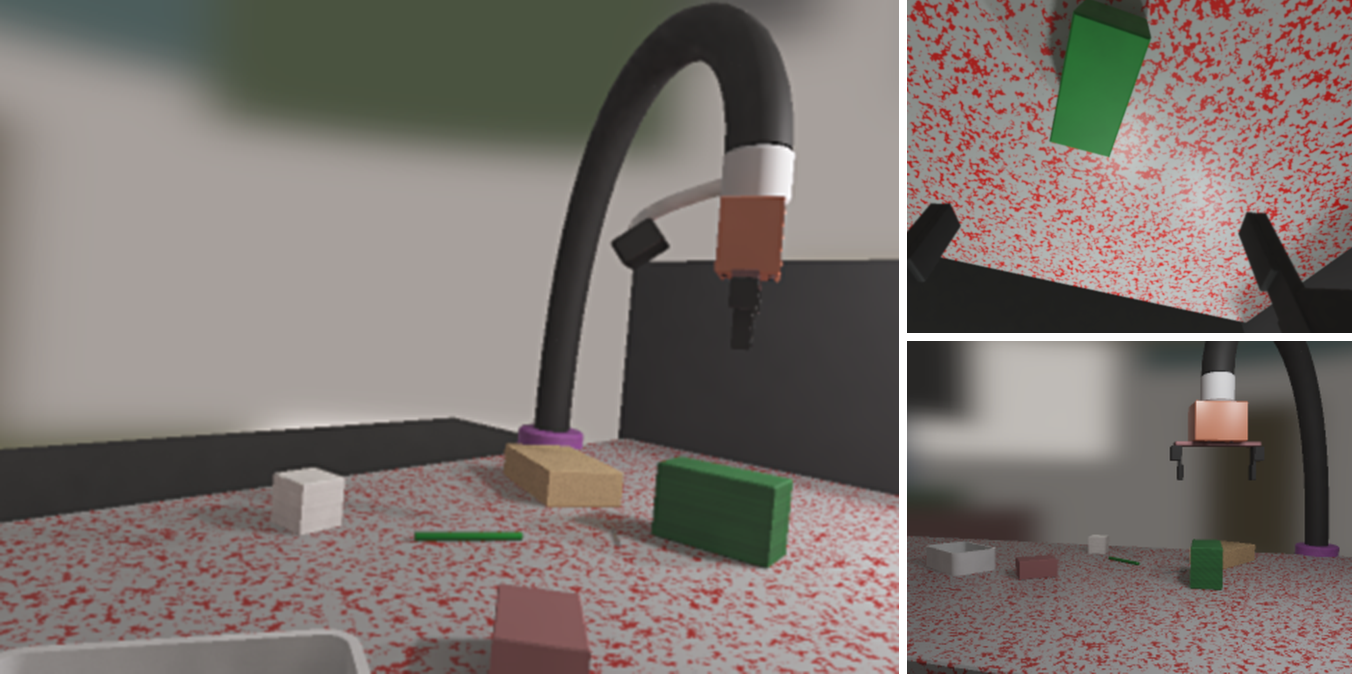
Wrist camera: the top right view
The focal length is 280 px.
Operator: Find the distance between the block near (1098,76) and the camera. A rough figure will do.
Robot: 17 cm.
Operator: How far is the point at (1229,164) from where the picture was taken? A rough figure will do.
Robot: 29 cm.
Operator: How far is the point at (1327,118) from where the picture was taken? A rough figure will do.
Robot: 25 cm.
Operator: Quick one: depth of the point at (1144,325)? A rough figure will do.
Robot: 250 cm.
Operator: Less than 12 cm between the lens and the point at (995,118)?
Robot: No.
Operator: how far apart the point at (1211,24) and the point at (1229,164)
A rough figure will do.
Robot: 14 cm.
